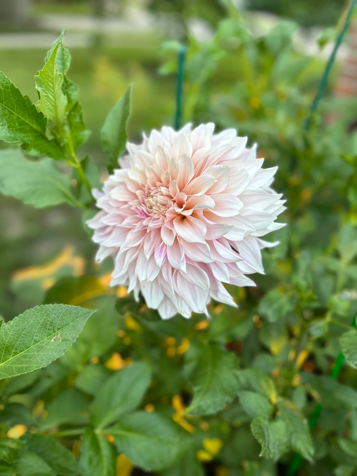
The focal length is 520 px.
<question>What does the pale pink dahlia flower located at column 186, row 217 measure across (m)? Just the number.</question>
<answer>0.174</answer>
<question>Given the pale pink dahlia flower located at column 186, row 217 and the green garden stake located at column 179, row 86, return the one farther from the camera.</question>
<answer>green garden stake</answer>
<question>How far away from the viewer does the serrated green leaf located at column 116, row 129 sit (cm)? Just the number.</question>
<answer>55.0</answer>
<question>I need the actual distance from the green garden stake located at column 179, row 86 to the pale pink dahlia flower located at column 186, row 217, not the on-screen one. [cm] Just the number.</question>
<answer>32.4</answer>
